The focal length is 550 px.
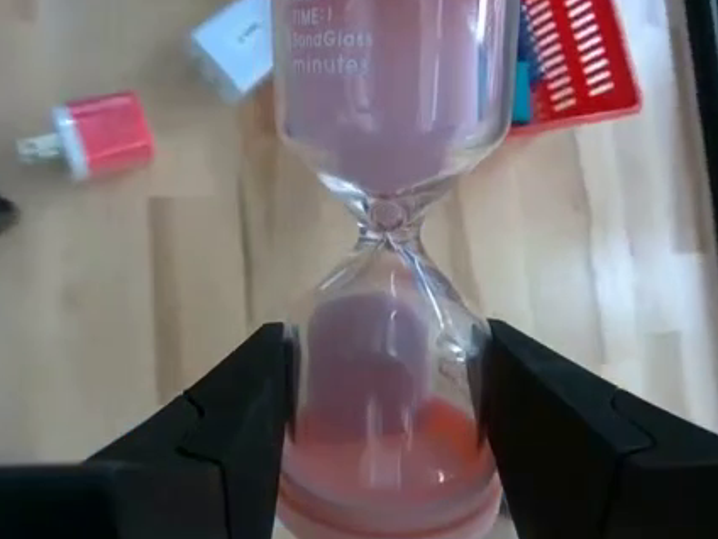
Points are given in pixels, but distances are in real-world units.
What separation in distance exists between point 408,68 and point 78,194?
205 mm

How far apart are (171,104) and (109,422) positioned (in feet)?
0.491

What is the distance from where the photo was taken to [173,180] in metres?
0.259

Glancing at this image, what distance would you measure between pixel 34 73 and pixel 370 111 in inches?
8.58

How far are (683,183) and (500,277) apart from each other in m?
0.187

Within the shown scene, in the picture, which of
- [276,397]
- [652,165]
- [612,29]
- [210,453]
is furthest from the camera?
[652,165]

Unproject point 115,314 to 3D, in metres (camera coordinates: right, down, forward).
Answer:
(-0.109, 0.020, 0.244)

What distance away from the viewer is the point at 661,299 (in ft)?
1.292

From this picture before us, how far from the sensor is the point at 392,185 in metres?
0.090

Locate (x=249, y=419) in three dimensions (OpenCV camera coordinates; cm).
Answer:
(-1.4, 1.9, 7.1)

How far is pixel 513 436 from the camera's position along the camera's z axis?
3.48 inches

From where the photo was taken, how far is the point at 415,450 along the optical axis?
0.090 metres

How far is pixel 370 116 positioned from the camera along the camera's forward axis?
0.287 ft

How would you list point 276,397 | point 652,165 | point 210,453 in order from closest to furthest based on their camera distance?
point 210,453
point 276,397
point 652,165

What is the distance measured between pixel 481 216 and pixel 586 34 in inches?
4.91

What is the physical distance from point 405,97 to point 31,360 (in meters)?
0.213

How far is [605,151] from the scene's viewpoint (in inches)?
15.09

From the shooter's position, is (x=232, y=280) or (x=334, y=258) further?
(x=334, y=258)

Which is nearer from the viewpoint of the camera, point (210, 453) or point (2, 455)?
point (210, 453)

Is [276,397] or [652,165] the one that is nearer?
[276,397]

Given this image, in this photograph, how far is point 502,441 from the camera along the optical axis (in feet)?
0.305

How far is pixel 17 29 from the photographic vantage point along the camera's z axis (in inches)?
9.28

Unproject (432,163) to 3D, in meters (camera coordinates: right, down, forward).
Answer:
(0.012, -0.017, 0.089)
